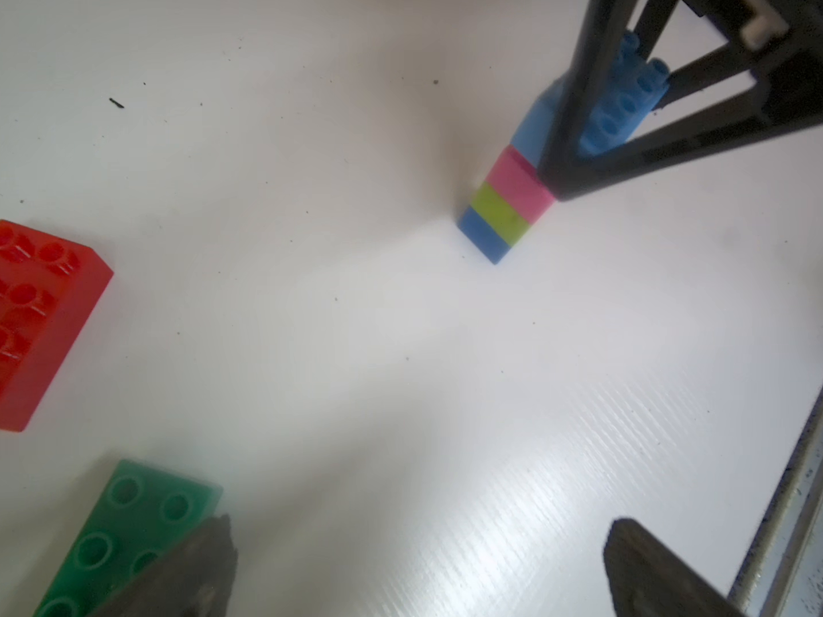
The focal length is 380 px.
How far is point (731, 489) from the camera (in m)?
0.22
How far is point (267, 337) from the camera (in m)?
0.17
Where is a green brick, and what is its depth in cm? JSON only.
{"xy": [508, 223], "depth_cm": 19.1}
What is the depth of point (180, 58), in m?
0.20
